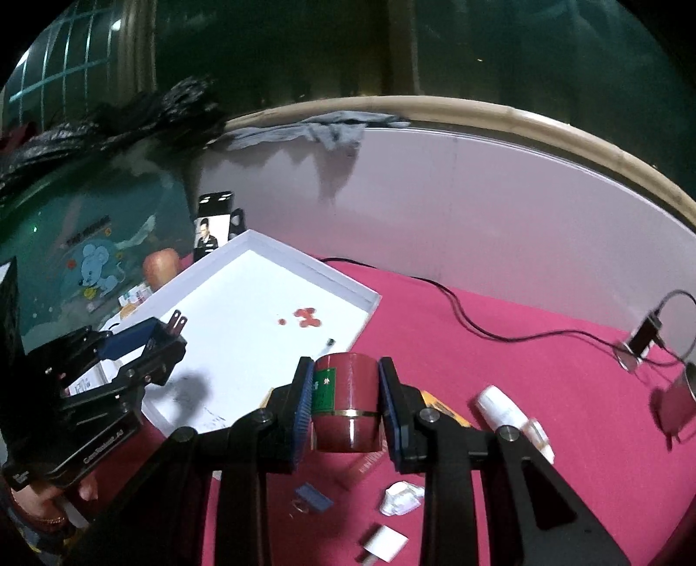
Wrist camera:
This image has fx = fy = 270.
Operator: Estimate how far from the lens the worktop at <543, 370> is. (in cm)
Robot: 28.5 centimetres
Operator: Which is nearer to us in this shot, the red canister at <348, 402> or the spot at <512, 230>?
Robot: the red canister at <348, 402>
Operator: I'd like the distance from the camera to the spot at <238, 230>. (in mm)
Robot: 443 millimetres
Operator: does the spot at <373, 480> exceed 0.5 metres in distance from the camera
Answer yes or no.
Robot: no
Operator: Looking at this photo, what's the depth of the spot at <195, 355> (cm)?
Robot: 29.7 centimetres
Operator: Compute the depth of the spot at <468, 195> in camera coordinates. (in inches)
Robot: 13.5 inches
